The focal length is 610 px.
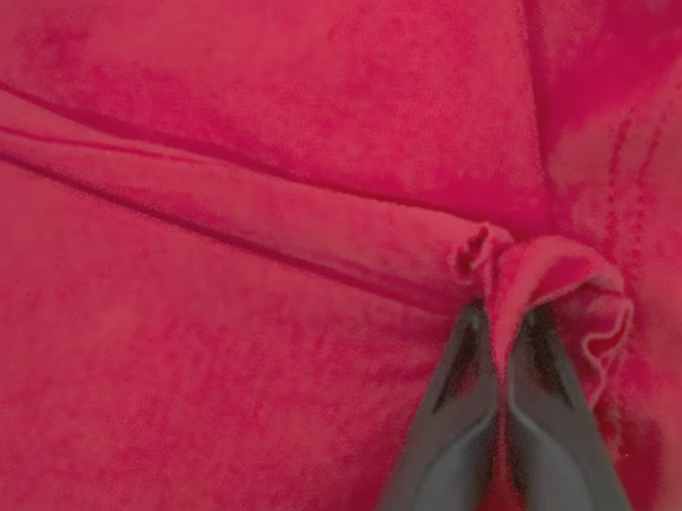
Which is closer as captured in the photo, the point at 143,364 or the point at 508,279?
the point at 508,279

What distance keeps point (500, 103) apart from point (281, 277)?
4.5 cm

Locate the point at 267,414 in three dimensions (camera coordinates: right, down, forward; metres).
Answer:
(-0.011, 0.024, 0.102)

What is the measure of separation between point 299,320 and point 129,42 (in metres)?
0.061

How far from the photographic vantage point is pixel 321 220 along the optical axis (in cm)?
9.9

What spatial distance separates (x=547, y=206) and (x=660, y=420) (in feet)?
0.119

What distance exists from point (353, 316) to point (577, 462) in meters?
0.044

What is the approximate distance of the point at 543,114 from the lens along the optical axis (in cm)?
9.5

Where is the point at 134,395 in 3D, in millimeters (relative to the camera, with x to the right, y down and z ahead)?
(-32, 22, 108)

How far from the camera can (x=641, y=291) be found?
8.6 centimetres

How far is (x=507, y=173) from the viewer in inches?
3.72

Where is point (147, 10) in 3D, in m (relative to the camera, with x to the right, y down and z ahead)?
(-0.035, -0.045, 0.119)

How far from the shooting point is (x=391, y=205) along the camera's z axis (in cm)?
9.7

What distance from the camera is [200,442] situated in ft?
0.342

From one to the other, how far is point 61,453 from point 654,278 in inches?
3.82

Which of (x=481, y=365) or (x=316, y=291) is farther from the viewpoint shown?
(x=316, y=291)

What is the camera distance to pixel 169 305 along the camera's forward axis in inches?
4.27

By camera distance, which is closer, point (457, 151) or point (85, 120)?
point (457, 151)

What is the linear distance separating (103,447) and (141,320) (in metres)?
0.020

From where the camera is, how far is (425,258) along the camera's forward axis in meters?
0.093

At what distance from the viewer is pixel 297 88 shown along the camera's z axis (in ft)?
0.354
